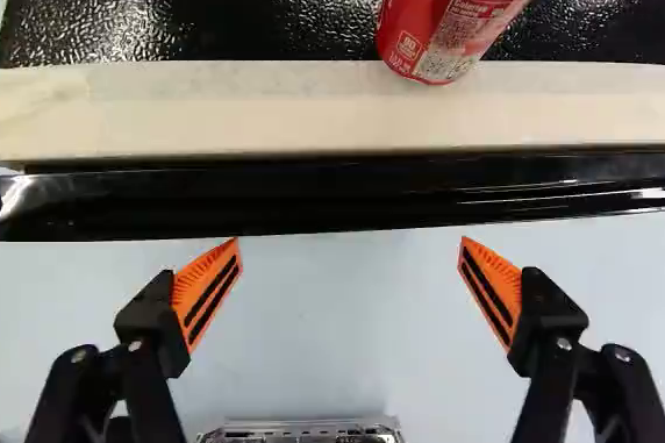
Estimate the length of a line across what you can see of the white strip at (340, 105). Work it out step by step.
True size ≈ 5.0 cm
Endpoints: (339, 62), (342, 151)
Apparent size = √((342 − 339)² + (151 − 62)²) = 89 px
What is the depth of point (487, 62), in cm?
15.7
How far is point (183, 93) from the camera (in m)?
0.14
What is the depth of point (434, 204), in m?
0.17
